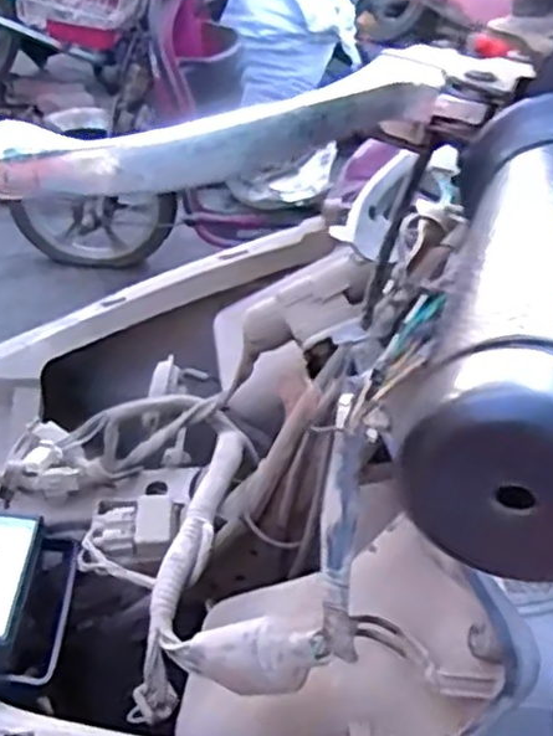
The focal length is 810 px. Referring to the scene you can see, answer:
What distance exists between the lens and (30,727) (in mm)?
452

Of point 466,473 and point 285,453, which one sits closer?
point 466,473

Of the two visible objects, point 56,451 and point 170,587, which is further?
point 56,451

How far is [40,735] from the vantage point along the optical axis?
0.45m

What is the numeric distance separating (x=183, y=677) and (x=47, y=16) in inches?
59.90

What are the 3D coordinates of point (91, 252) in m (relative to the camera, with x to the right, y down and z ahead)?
(-0.476, -0.295, 2.012)

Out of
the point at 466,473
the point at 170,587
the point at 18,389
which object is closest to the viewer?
the point at 466,473

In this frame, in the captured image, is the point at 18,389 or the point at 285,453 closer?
the point at 285,453

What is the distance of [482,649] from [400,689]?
0.241 ft

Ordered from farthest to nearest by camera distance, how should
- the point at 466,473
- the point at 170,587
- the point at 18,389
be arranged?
the point at 18,389 → the point at 170,587 → the point at 466,473

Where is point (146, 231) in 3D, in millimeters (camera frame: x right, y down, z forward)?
(-329, -340, 1974)

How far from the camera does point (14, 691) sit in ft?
1.60

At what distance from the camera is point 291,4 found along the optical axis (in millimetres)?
2328

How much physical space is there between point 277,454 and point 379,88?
33.5 centimetres

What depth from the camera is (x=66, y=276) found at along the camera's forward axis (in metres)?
2.04

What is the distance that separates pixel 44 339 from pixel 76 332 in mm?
30

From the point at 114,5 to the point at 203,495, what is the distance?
1506mm

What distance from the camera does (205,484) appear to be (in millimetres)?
527

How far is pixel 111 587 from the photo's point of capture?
2.047 ft

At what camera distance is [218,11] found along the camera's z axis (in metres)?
2.54

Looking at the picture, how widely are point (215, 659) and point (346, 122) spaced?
27.7 cm

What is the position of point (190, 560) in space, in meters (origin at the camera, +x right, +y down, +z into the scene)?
(-0.053, 0.114, 0.480)

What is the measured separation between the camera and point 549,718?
883mm
